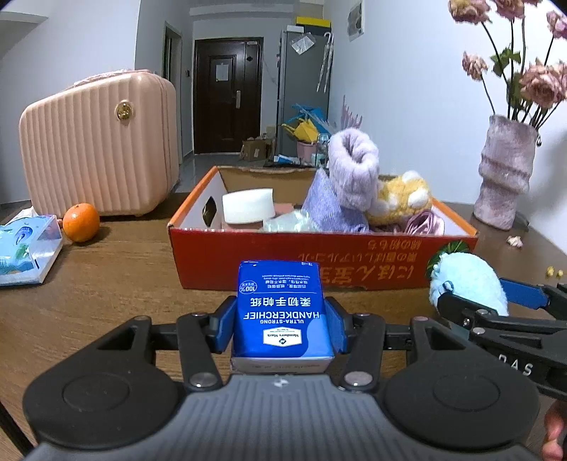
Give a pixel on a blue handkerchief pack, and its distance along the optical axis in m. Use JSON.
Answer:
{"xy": [282, 312], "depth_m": 0.139}

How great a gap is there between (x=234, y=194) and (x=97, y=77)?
371 mm

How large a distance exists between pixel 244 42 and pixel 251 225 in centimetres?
460.9

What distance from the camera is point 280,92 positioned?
2.54 m

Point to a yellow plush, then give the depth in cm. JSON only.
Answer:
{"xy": [402, 197], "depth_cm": 28.0}

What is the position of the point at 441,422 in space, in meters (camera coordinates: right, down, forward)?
(0.033, 0.039, 0.038)

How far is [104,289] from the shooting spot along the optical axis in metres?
0.24

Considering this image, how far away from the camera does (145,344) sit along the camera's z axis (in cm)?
7.3

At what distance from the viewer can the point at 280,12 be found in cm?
313.6

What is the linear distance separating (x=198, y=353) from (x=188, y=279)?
0.19m

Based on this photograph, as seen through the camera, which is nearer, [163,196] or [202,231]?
[202,231]

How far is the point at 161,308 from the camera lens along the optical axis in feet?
0.75

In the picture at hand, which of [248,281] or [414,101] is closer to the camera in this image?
[248,281]

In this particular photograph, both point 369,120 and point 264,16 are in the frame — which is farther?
point 264,16

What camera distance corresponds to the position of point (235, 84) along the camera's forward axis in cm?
391.0

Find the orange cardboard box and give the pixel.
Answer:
(319, 255)

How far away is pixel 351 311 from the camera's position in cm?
23.7

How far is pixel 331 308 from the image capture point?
130 millimetres

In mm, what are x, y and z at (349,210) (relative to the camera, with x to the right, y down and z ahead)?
(73, -29, 282)

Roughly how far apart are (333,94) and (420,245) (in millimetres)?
2676

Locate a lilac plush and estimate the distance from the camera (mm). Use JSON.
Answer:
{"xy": [349, 170], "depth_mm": 246}
